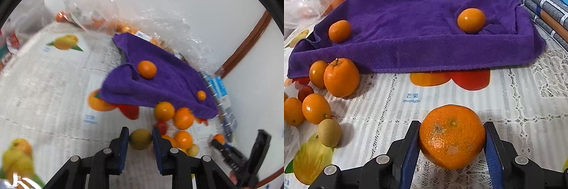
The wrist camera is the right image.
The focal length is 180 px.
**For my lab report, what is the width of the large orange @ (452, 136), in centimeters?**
It's about 3.9 centimeters across.

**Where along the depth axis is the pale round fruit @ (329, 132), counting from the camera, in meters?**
It's 0.125 meters away.

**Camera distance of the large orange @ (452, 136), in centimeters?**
Roughly 9.5 centimeters.

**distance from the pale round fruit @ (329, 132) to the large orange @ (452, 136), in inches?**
Roughly 4.4 inches in a straight line.

